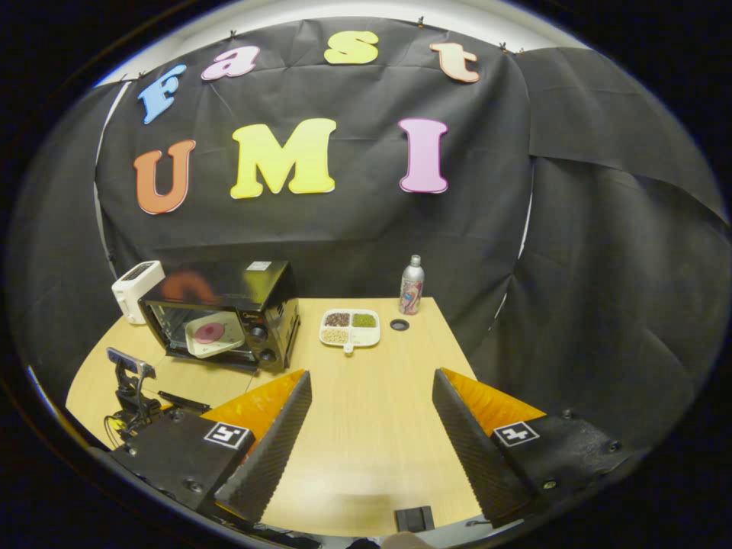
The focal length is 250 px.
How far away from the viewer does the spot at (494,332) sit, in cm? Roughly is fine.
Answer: 100 cm
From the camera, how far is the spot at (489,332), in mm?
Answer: 1029 mm
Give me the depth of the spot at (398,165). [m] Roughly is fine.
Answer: 0.71 m
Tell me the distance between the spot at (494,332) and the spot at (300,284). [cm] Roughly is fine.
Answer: 89 cm
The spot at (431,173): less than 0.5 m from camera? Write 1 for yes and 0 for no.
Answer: 0
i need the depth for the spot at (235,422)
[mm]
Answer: 77 mm
